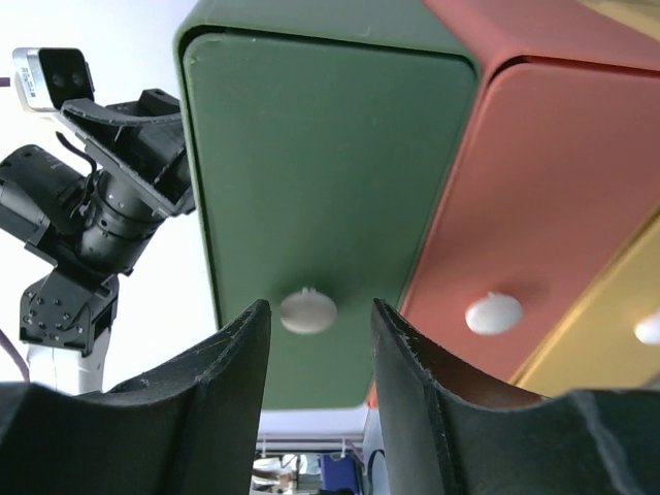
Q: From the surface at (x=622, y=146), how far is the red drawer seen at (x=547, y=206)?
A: 0.025 m
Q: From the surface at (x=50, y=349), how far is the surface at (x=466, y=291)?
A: 0.363 m
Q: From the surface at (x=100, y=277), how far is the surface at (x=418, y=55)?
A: 0.337 m
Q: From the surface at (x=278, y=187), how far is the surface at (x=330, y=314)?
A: 0.054 m
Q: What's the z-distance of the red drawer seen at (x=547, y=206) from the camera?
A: 0.126 m
